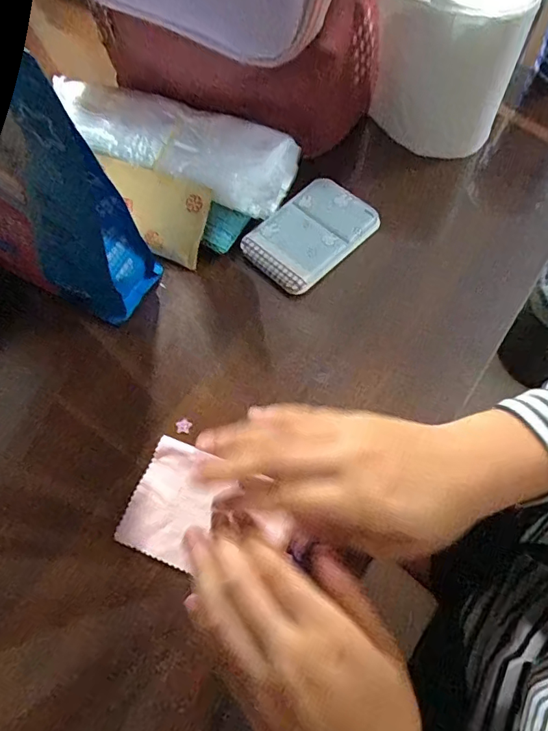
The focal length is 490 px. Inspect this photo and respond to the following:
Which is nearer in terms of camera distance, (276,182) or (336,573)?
(336,573)

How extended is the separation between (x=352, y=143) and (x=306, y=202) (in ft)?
0.35

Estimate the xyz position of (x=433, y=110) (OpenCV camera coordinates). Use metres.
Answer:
(0.140, -0.224, 0.430)

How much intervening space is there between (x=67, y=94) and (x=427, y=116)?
31.0 cm

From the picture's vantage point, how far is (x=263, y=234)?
1.322 feet

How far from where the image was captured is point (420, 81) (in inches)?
16.05

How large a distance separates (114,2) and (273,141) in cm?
15.7

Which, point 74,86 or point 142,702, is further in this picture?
point 142,702

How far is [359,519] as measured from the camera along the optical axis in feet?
0.82

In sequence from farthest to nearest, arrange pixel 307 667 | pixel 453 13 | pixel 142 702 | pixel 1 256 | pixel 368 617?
pixel 142 702 → pixel 1 256 → pixel 453 13 → pixel 368 617 → pixel 307 667

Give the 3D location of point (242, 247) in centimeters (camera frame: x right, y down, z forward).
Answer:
(-2.6, -9.7, 40.0)

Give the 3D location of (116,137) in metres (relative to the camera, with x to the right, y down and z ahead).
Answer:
(-0.126, -0.182, 0.391)

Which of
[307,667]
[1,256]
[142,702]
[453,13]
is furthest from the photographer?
[142,702]

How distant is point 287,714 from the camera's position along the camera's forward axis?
22.9 centimetres

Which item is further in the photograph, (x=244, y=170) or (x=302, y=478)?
(x=244, y=170)

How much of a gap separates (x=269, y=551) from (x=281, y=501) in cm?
2.7

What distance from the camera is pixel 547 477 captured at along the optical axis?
0.913ft

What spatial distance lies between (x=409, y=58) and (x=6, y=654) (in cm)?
64.4

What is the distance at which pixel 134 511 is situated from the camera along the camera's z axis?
322 mm

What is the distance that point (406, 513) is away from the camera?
0.824 ft

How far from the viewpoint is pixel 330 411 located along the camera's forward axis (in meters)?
0.29

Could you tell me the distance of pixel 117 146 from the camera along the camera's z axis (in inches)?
15.42

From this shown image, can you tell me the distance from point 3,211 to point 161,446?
7.96 inches
